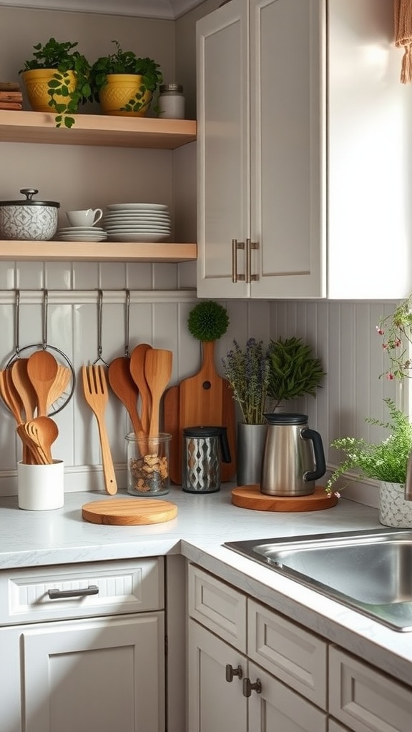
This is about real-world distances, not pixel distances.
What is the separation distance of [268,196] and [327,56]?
0.40 metres

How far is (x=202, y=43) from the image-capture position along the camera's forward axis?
2.88 m

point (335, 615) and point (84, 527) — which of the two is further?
point (84, 527)

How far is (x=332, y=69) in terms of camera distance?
2.30m

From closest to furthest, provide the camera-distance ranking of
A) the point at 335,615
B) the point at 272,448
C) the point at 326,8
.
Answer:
1. the point at 335,615
2. the point at 326,8
3. the point at 272,448

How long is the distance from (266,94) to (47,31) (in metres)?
0.90

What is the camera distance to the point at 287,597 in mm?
1916

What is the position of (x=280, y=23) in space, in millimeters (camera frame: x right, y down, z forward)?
(184, -844, 2463)

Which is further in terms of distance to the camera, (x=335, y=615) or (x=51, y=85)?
(x=51, y=85)

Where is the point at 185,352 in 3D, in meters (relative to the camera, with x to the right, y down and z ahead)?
(-0.07, -0.04, 3.22)

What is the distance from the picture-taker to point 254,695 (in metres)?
2.10

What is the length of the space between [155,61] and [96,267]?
0.71m

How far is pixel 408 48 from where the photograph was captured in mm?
2334

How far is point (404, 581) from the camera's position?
2.25 m

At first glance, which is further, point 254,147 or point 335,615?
point 254,147

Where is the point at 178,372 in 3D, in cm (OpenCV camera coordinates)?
(-9, 2, 321)

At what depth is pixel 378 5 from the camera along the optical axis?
236cm

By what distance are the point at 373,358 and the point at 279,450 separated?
0.36m

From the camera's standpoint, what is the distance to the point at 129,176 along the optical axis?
3.18 metres

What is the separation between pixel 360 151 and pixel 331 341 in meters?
0.72

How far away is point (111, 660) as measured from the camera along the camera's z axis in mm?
2436

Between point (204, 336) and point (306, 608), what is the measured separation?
144cm

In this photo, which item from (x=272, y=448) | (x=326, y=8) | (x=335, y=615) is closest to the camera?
(x=335, y=615)
